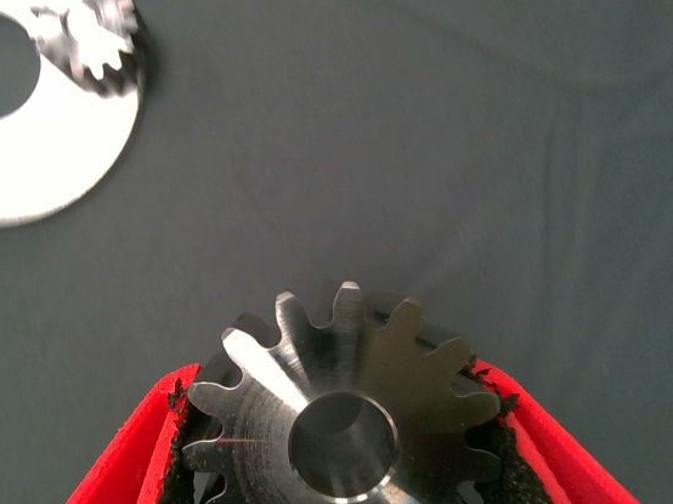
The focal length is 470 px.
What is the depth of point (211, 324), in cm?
22.2
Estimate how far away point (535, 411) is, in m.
0.075
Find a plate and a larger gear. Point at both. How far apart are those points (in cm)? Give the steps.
Plate: at (29, 153), depth: about 20.7 cm
Larger gear: at (346, 436), depth: about 7.6 cm
Difference across the image: about 14.6 cm
Depth difference = 20.7 - 7.6 = 13.1 cm
Distance = sqrt(difference across the image^2 + depth difference^2) = sqrt(14.6^2 + 13.1^2) = 19.6 cm
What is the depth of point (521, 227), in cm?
23.5
